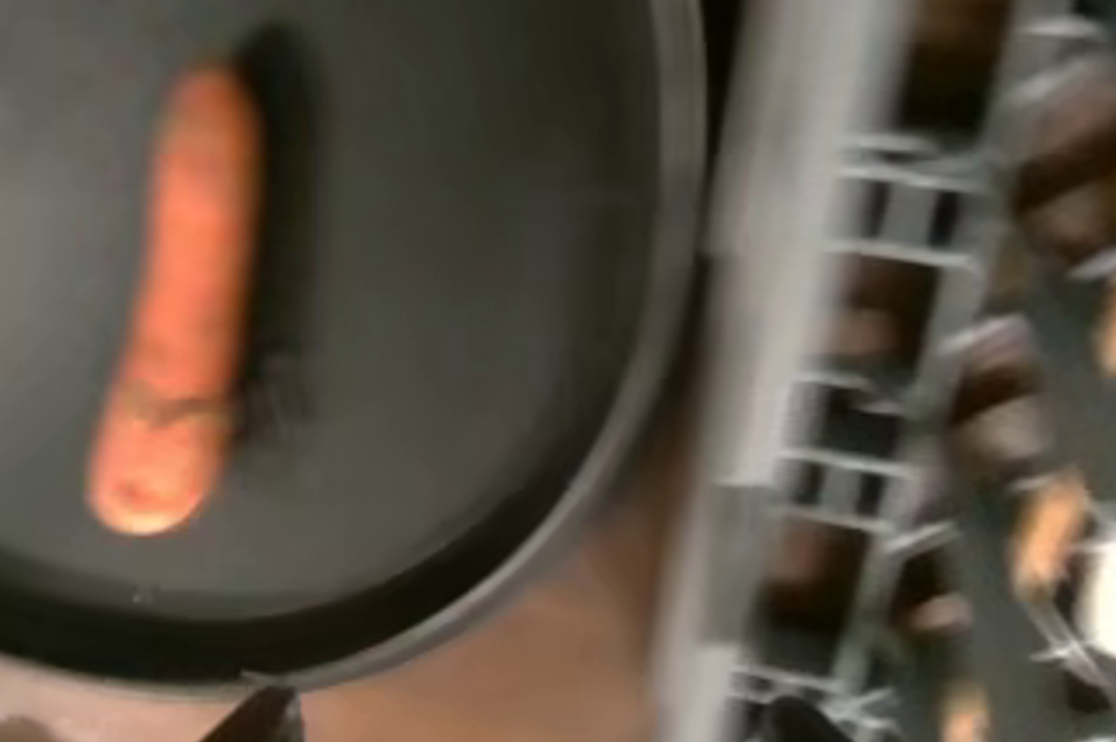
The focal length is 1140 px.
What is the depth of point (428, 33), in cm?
24.4
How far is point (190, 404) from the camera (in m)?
0.282
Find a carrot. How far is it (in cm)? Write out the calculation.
Position in the image: (162, 428)
Endpoints: (139, 293), (241, 314)
Apparent size = √((241 − 139)² + (314 − 293)²) = 104 px
Actual size ≈ 2.5 cm
Distance from the camera = focal length × actual size ÷ apparent size = 1140 × 2.5 ÷ 104 = 27.4 cm
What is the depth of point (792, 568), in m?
0.284
